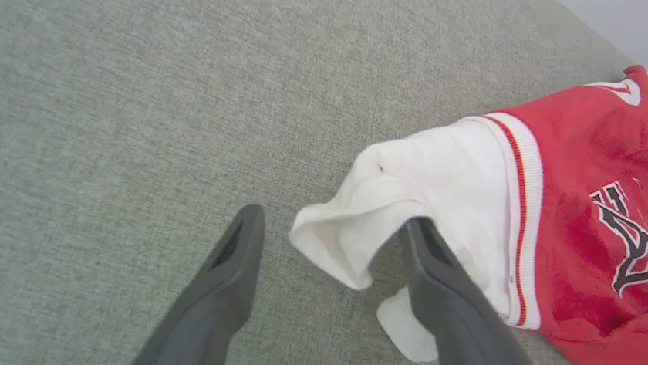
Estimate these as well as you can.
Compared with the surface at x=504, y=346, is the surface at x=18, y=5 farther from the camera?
Yep.
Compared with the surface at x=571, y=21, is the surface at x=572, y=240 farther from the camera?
Nope.
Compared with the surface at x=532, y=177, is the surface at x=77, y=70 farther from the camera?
Nope.
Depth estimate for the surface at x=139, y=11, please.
About 146 mm.
